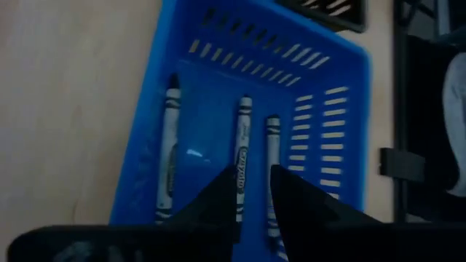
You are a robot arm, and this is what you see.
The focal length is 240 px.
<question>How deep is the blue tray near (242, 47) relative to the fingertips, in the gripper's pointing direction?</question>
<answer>47 millimetres</answer>
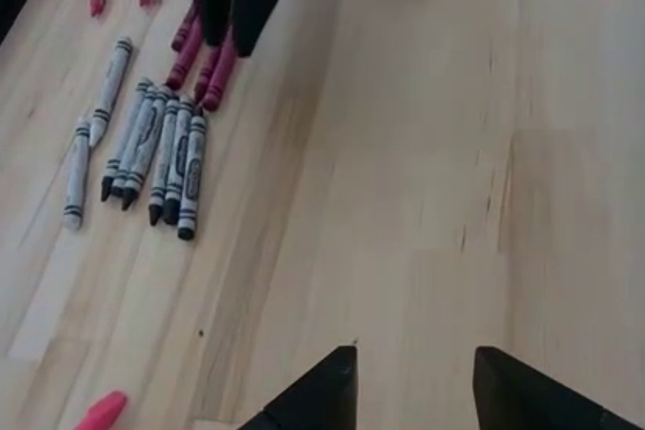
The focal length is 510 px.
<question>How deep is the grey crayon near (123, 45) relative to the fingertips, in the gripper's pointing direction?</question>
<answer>279 millimetres</answer>
